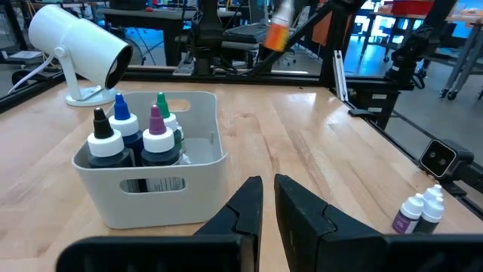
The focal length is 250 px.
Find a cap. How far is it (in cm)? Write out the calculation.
Pixel: (433, 210)
Edge pixels: (433, 199), (433, 222)
Span in the image = 222 − 199 = 23 px
Real span ≈ 2.3 cm
Distance from the camera = focal length × real span / span in the image = 250 × 2.3 / 23 = 25.0 cm
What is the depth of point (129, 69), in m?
0.72
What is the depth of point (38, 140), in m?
0.39
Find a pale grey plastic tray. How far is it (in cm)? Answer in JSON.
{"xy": [130, 210], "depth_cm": 24.1}
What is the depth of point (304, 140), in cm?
45.1
